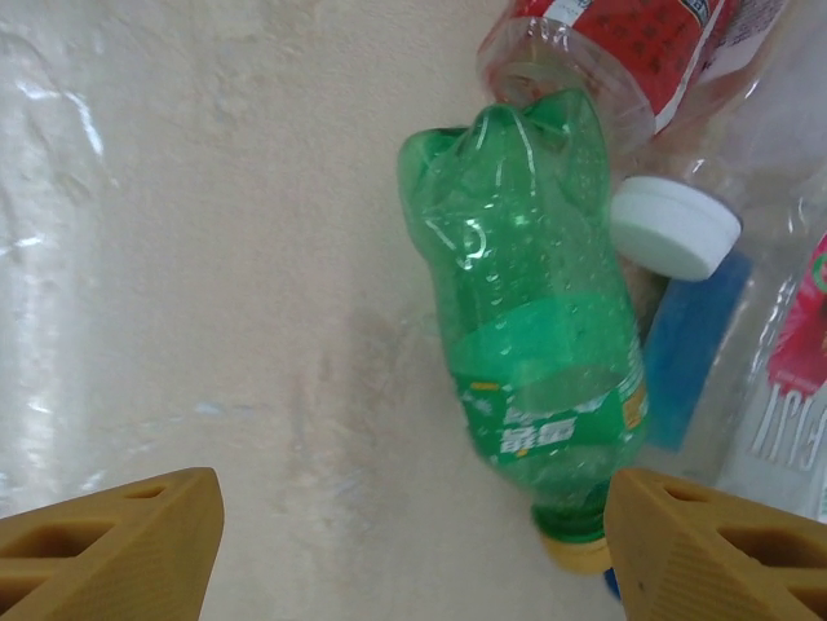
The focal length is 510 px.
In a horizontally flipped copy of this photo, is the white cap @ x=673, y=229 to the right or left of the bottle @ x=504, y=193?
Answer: Left.
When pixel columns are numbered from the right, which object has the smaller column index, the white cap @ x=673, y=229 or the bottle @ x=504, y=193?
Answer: The white cap.
